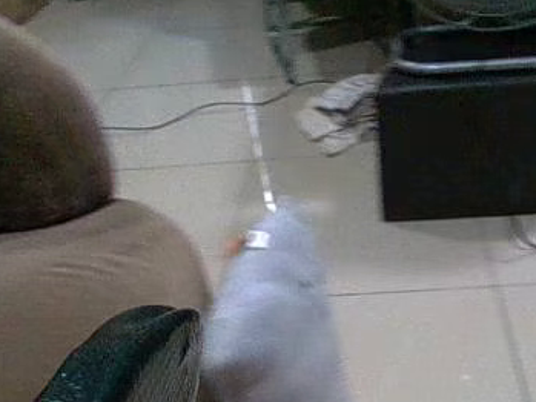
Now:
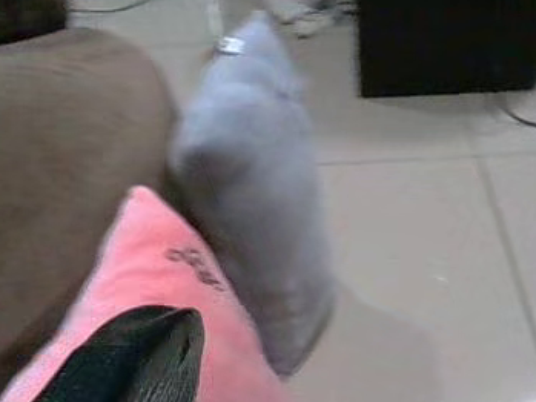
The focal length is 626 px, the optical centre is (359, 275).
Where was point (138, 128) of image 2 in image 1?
hidden
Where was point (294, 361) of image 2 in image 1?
out of view
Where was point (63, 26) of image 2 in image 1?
[108, 201]
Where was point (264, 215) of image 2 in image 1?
out of view
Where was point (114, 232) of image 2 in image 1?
out of view
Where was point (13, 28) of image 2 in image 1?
[63, 210]
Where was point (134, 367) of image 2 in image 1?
on the gripper
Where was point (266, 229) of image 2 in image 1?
out of view
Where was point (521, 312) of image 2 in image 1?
out of view
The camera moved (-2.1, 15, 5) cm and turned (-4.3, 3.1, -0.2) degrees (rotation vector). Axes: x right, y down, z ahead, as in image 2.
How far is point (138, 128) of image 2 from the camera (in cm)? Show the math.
In image 1: hidden, so can't triangulate
Depth by eye ≈ 61.3 cm
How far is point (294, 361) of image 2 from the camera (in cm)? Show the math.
In image 1: out of view, so can't triangulate
Depth by eye ≈ 82.0 cm
